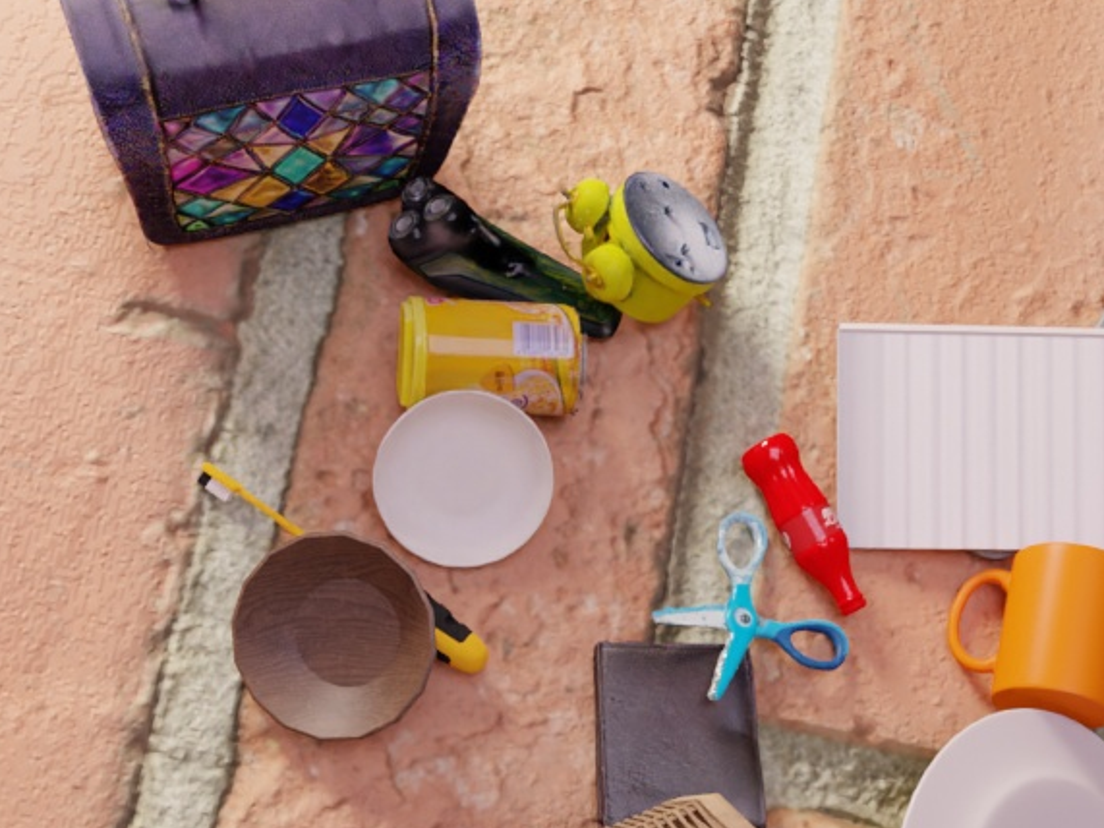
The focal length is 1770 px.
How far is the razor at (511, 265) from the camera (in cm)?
107.2
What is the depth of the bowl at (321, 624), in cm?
98.7
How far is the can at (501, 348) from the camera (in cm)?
105.0
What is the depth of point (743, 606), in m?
1.067
